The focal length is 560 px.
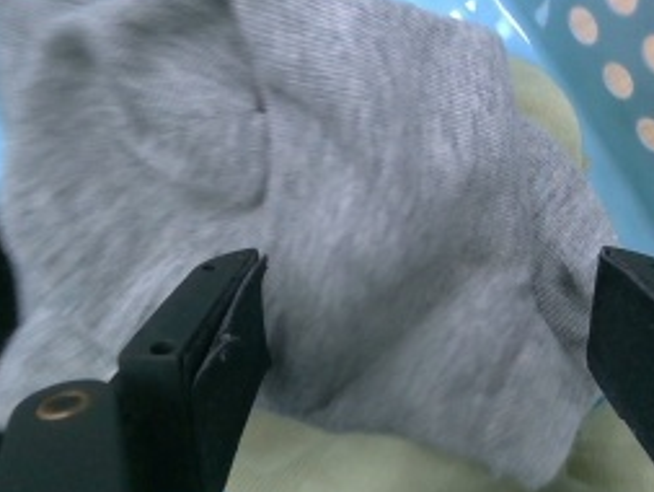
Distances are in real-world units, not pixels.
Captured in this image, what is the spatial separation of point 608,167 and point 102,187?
0.122 metres

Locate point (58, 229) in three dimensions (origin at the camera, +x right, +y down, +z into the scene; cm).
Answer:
(-4.7, -0.3, 10.3)

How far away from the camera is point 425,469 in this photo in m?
0.138

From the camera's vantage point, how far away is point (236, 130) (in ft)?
0.357

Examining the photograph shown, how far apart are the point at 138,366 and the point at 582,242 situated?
77 millimetres

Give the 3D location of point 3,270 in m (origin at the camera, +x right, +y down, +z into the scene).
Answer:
(-0.076, 0.006, 0.139)

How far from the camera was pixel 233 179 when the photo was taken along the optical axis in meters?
0.108

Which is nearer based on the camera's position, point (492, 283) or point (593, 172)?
point (492, 283)

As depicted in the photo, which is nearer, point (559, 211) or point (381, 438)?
point (559, 211)

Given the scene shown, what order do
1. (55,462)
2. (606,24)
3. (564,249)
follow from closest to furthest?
(55,462), (564,249), (606,24)

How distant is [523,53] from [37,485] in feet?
0.455

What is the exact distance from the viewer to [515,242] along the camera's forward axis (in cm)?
10.3

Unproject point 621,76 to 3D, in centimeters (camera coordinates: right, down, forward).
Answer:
(6.9, -4.0, 12.5)

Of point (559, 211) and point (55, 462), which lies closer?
point (55, 462)

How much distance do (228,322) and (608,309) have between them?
0.061 m

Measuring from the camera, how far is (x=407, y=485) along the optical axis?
13.8 cm

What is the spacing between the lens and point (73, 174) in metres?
0.106

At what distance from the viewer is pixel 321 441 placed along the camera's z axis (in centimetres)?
14.0

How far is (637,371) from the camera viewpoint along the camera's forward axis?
0.081 metres

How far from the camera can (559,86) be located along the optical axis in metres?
0.133

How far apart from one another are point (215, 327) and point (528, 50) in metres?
0.112

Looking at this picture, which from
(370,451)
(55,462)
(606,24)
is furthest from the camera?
(370,451)
